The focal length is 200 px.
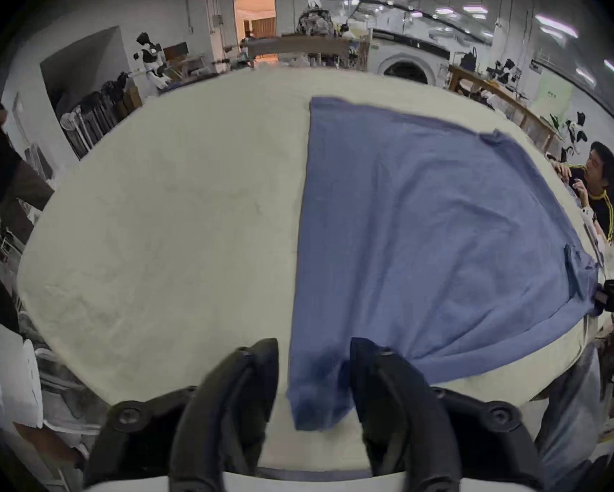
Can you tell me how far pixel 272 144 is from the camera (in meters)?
0.26

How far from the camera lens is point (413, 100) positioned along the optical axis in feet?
1.43

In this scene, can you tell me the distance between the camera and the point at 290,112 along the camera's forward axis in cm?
31.8

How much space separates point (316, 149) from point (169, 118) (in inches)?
15.96

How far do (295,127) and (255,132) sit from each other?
0.06 metres

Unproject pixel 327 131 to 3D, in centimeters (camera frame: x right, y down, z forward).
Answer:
(3.0, -17.4, 27.7)

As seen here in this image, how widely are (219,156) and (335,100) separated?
0.29m

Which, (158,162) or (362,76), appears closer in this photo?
(158,162)

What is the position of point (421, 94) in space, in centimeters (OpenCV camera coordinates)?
(40.5, -54.7, 51.1)

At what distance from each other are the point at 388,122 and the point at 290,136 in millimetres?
192

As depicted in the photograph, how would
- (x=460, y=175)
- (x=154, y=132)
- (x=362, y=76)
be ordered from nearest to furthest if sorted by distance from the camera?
(x=460, y=175)
(x=154, y=132)
(x=362, y=76)

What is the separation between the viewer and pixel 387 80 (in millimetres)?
577

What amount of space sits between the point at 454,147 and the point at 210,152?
0.42 m

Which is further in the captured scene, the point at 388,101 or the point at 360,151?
the point at 388,101

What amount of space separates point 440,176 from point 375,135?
4.72 inches

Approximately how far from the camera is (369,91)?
435 mm

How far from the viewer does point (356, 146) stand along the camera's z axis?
0.26 m

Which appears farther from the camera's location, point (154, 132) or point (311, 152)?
point (154, 132)

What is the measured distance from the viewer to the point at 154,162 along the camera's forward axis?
251 mm

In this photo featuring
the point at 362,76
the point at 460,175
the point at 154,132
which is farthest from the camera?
the point at 362,76

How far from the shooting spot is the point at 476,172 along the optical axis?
0.812 ft

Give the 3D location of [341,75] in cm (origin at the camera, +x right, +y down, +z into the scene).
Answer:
(12.0, -61.4, 55.2)

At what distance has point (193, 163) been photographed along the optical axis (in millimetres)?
241
